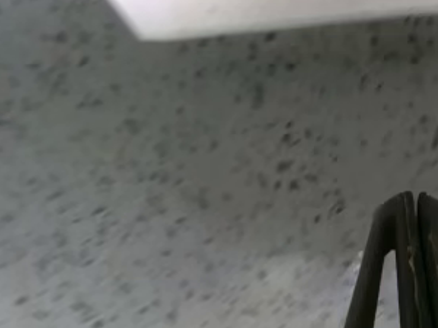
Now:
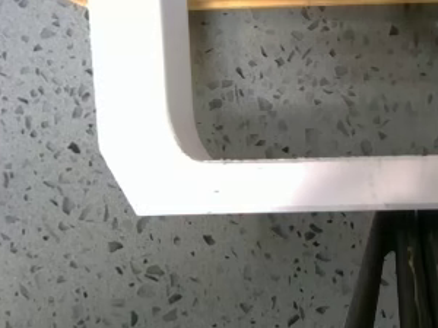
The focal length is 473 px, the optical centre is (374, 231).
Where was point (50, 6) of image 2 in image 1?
out of view
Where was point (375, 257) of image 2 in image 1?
on the gripper
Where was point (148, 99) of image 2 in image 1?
out of view
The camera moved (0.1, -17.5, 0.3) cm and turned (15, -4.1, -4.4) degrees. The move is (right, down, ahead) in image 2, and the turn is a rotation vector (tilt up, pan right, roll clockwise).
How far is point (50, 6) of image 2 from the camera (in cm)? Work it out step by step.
In image 1: out of view, so can't triangulate
Depth by eye ≈ 13.4 cm
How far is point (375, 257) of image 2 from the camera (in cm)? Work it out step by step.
In image 1: it moves with the camera, so can't triangulate
Depth by eye ≈ 10.1 cm
